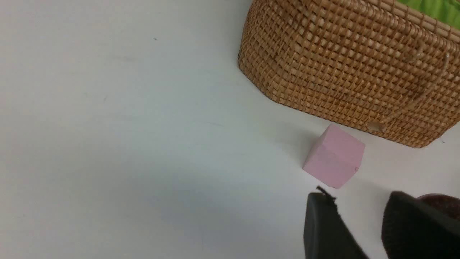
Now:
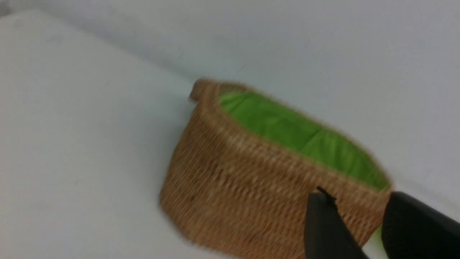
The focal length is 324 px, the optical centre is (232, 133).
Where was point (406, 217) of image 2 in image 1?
on the gripper
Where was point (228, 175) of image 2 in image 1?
[317, 28]
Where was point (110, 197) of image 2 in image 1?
[189, 58]
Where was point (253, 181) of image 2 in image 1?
[347, 35]
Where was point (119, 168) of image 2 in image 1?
[194, 30]
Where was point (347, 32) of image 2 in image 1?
out of view
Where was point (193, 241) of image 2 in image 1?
[276, 101]
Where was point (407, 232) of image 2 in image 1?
on the gripper
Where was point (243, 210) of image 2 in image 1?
[332, 69]
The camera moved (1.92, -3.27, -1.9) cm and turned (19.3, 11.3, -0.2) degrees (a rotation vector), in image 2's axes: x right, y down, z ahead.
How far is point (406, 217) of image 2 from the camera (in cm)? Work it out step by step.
Match in image 1: it moves with the camera, so can't triangulate
Estimated depth ≈ 10.2 cm
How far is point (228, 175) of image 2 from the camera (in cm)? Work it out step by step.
Match in image 1: (317, 28)
Lens distortion: small
With the camera's turn undone = (317, 28) rotated by (-19.3, -11.3, 0.2) degrees = (248, 142)
Shift in y = 142 - 175 = -33 px
Pixels from centre = 142 - 133 = 9 px
Depth = (focal length * move down - pixels from centre * move ahead) / shift = (324 * (-3.27) - 9 * (-1.9)) / (-33) = (-1059.48 - (-17.1)) / (-33) = -1042.38 / (-33) = 31.6 cm
